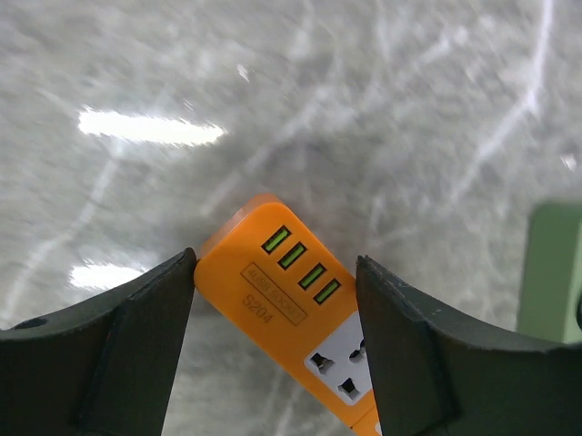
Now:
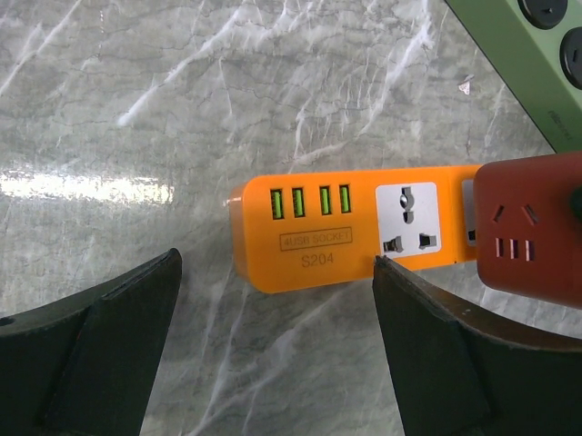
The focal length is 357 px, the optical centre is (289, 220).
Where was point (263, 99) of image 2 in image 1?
[341, 184]
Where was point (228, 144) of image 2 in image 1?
hidden
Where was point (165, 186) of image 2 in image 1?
hidden
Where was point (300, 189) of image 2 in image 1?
moved
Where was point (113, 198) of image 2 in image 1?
hidden
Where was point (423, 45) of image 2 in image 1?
[526, 112]
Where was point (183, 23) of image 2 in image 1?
[265, 107]
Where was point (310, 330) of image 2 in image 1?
hidden
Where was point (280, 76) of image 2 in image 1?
[362, 159]
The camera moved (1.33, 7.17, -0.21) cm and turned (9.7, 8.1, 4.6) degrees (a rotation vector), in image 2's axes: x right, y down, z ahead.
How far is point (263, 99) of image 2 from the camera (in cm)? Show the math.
Match in image 1: (341, 184)
Lens distortion: small
Corrected for the turn = (341, 184) rotated by (-9.7, -8.1, -4.6) degrees = (289, 243)
Disparity in y = 243 − 99 = 144 px
Pixels from centre = 243 − 220 = 23 px
Depth = (focal length × move down − pixels from centre × move ahead) ÷ disparity = (357 × 7.17 − 23 × (-0.21)) ÷ 144 = (2559.69 − (-4.83)) ÷ 144 = 2564.52 ÷ 144 = 17.8 cm
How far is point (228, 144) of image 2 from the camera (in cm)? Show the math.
Match in image 1: hidden, so can't triangulate
Depth ≈ 17.2 cm
